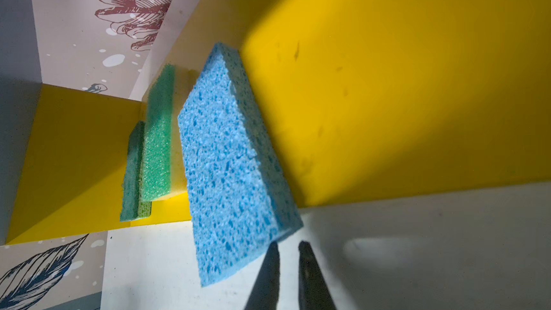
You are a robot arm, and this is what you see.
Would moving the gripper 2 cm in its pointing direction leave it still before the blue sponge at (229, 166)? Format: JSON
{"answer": true}

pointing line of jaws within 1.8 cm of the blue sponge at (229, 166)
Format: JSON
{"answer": false}

